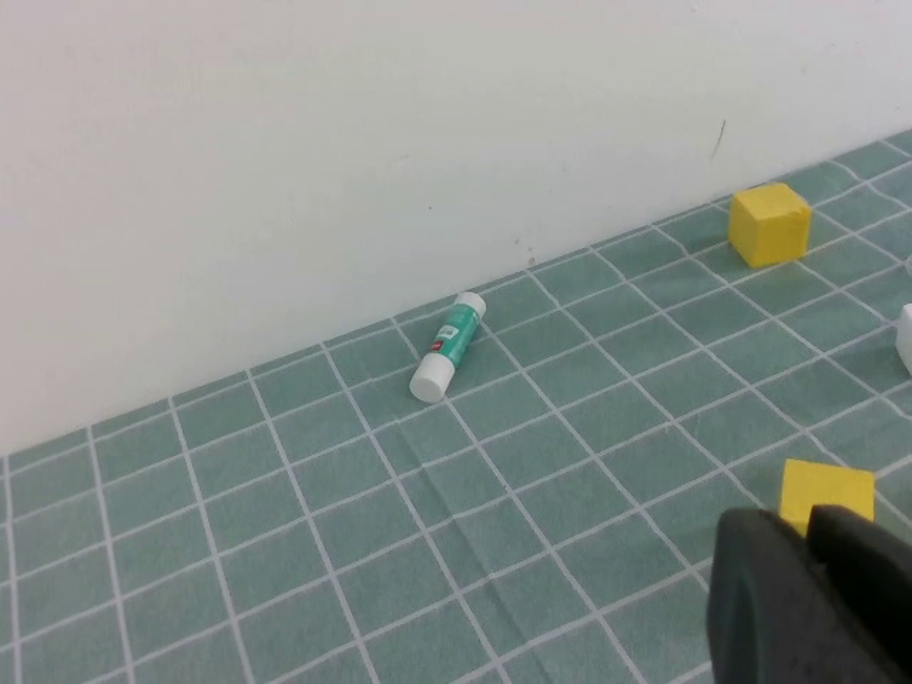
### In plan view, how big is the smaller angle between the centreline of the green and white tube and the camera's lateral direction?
71 deg.

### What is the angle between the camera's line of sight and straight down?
53 deg.

